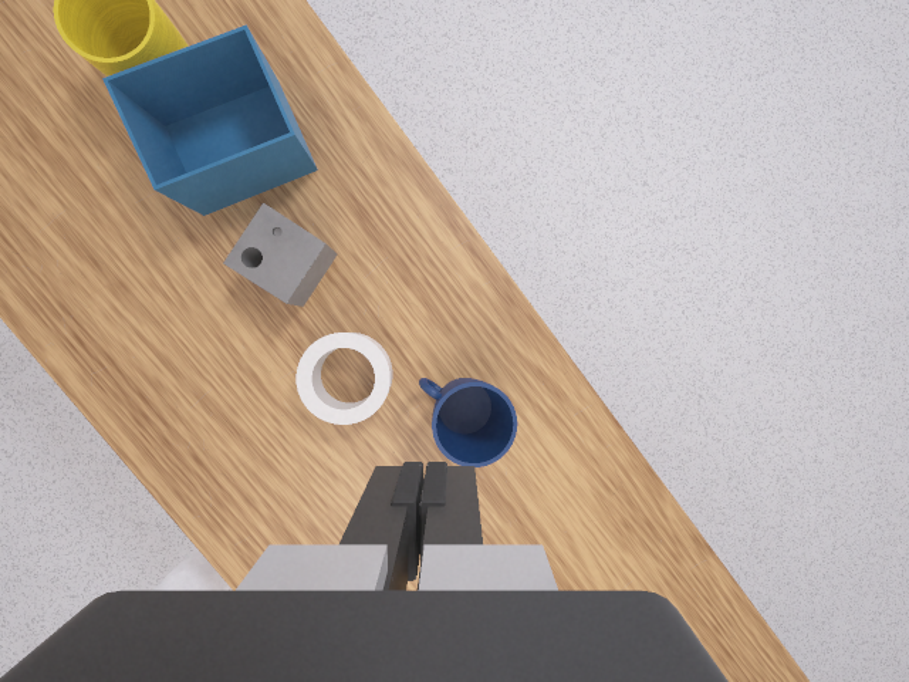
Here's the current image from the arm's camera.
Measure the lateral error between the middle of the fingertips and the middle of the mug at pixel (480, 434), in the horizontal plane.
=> 7.9 cm.
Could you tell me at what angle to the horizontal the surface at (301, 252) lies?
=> 0°.
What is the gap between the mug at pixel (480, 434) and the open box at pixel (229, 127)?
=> 29.8 cm.
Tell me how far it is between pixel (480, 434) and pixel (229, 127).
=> 50.9 cm.
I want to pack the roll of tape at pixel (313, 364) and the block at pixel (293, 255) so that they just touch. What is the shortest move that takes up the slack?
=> 5.1 cm.
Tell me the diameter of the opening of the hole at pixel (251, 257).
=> 2.4 cm.
